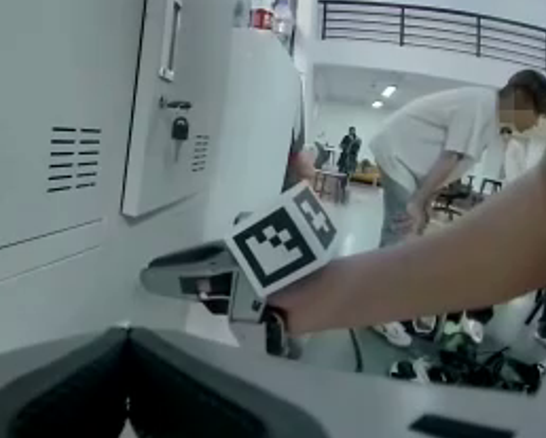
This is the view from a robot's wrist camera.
lens-to-spot at pixel (x=250, y=339) distance ... 13 in
the spot at pixel (x=290, y=303) depth from viewpoint ... 12 in
range to the spot at pixel (x=303, y=41) ... 200 in
shallower of the spot at pixel (x=233, y=73) and the spot at pixel (x=204, y=56) ... the spot at pixel (x=204, y=56)
nearest to cam (the spot at pixel (x=394, y=166)|the spot at pixel (x=87, y=305)) ... the spot at pixel (x=87, y=305)
est. distance the spot at pixel (x=290, y=303) to the spot at pixel (x=303, y=41) ... 221 in
